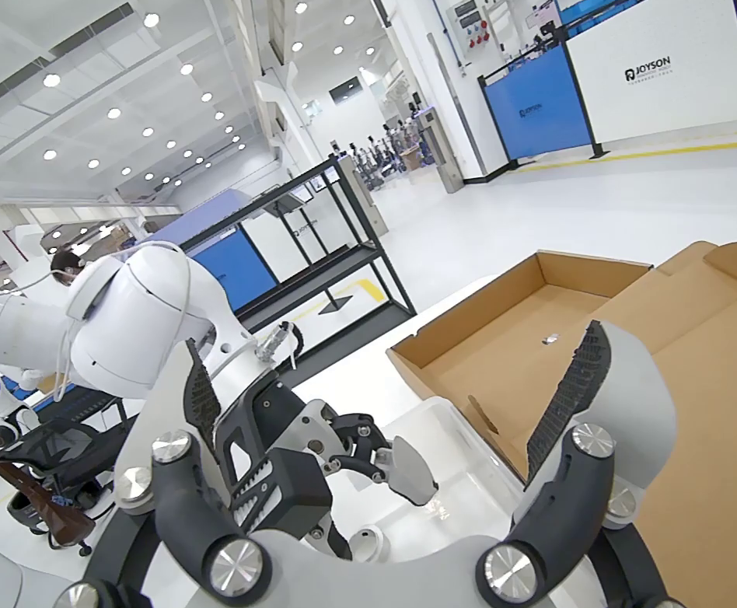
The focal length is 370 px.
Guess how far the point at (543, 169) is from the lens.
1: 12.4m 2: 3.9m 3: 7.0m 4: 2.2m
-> 2
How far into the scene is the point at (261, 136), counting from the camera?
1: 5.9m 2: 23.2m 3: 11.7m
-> 1
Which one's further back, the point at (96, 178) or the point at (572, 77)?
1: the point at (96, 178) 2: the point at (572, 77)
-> 1
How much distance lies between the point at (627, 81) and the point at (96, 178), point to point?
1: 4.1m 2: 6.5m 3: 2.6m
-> 2
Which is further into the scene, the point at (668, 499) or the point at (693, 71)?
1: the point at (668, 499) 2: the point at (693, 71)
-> 2
